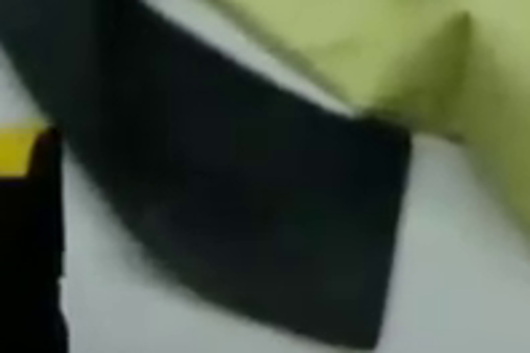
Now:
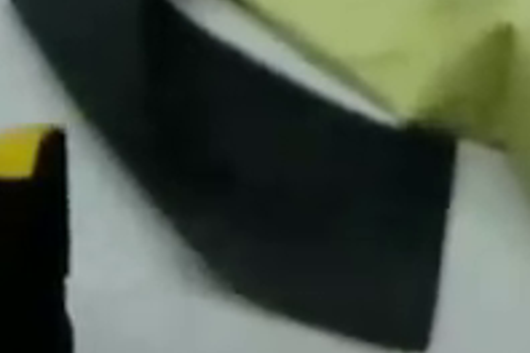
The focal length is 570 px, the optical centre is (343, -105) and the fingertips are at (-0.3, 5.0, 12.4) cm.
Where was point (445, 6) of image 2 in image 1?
out of view
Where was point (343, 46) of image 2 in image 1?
[300, 35]
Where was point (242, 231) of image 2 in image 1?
[196, 225]
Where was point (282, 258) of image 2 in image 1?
[231, 250]
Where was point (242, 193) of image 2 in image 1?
[196, 187]
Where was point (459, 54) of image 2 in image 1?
[418, 45]
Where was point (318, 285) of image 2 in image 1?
[268, 279]
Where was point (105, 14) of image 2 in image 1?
out of view
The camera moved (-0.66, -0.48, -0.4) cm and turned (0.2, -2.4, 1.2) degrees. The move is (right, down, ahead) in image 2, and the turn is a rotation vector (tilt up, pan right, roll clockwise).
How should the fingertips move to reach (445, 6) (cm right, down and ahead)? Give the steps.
Same point in image 1: out of view, so can't triangulate
Depth ≈ 26.2 cm
Right of the camera = (x − centre x) × depth / focal length = (445 − 343) × 26.2 / 570 = 4.7 cm
Down from the camera = (y − centre y) × depth / focal length = (6 − (-105)) × 26.2 / 570 = 5.1 cm
Offset = (right, down, depth) − fingertips = (4.7, 5.1, 26.2) − (-0.3, 5.0, 12.4) = (5.0, 0.1, 13.8) cm
Between the fingers? no
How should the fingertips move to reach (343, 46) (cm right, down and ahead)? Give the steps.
Same point in image 1: (300, 35)
Lens distortion: too large to triangulate
Depth ≈ 23.6 cm
Right of the camera = (x − centre x) × depth / focal length = (343 − 343) × 23.6 / 570 = 0.0 cm
Down from the camera = (y − centre y) × depth / focal length = (46 − (-105)) × 23.6 / 570 = 6.3 cm
Offset = (right, down, depth) − fingertips = (0.0, 6.3, 23.6) − (-0.3, 5.0, 12.4) = (0.3, 1.3, 11.2) cm
Between the fingers? no
